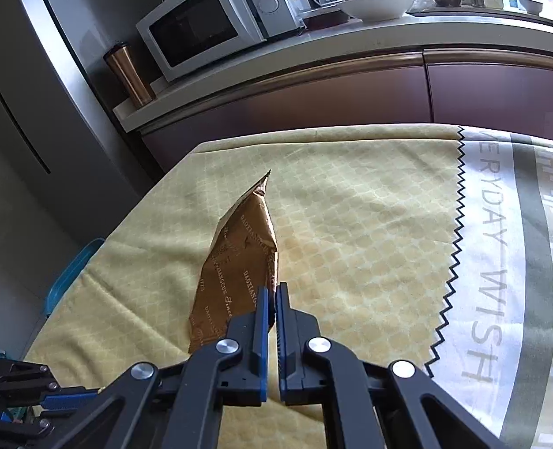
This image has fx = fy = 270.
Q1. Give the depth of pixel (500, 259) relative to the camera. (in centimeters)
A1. It's about 12.1 cm away.

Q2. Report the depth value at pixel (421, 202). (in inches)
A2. About 6.9 in.

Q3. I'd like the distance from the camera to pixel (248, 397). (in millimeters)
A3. Somewhere near 66 mm.

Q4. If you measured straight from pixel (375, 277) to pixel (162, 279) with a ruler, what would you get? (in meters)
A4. That's roughly 0.173 m.

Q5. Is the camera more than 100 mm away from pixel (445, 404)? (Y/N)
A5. N

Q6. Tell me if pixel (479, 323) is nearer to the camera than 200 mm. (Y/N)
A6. Y

